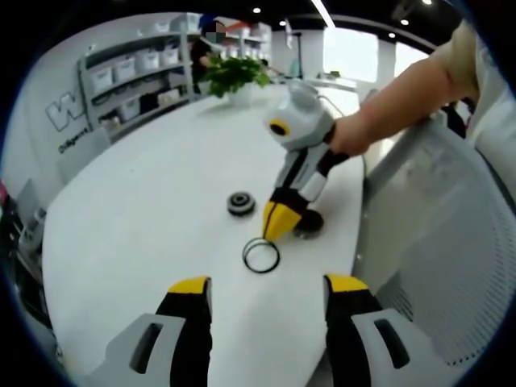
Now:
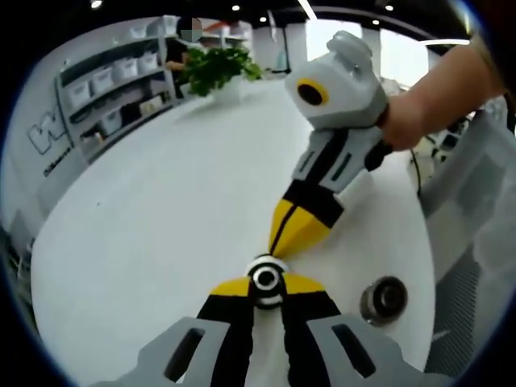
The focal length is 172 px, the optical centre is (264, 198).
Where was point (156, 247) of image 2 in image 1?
[181, 191]
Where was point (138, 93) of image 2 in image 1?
[157, 83]
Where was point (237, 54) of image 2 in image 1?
[250, 65]
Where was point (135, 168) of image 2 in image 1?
[163, 148]
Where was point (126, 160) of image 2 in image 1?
[153, 141]
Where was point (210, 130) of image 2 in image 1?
[223, 126]
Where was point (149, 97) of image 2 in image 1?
[167, 88]
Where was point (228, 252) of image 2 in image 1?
[225, 193]
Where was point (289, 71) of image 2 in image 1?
[301, 76]
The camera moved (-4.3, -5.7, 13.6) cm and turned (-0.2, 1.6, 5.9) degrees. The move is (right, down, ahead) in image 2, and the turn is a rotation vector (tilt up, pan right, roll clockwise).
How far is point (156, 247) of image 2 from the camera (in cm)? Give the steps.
Match in image 1: (181, 191)
Lens distortion: too large to triangulate
Depth by eye ≈ 17.5 cm
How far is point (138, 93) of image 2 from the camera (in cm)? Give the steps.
Match in image 1: (157, 83)
Lens distortion: too large to triangulate
Depth by eye ≈ 160.3 cm
